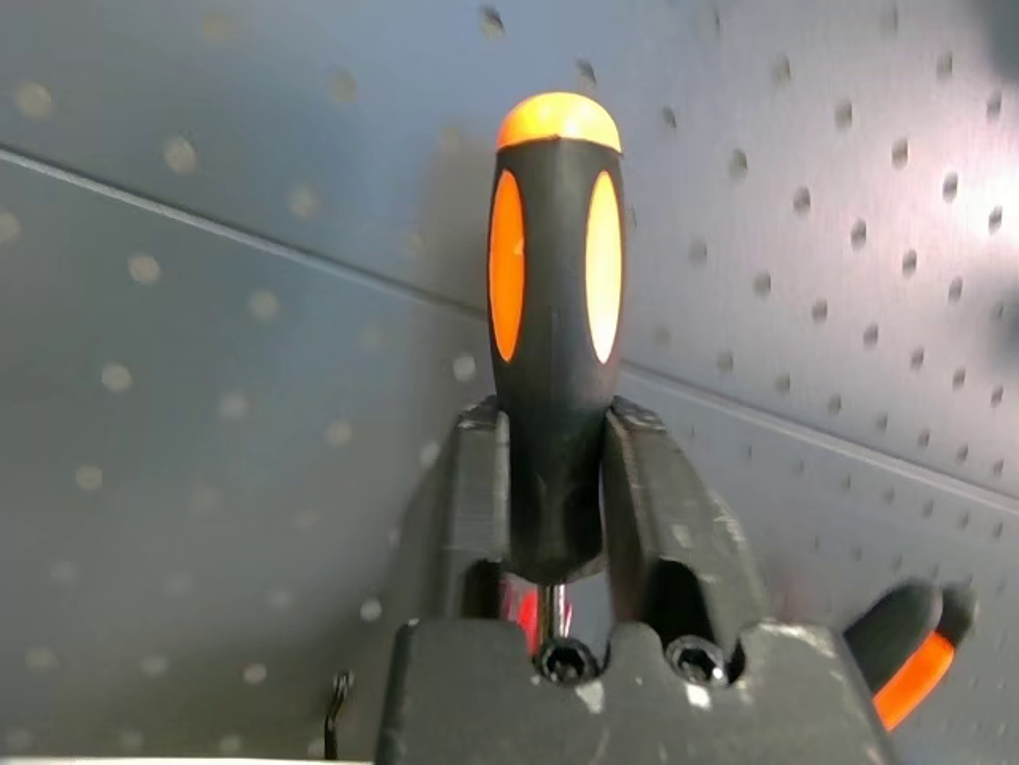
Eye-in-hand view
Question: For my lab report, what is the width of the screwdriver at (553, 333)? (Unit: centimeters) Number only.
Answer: 2.3

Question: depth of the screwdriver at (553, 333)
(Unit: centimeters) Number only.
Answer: 10.8

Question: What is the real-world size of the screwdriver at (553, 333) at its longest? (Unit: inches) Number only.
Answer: 3.4

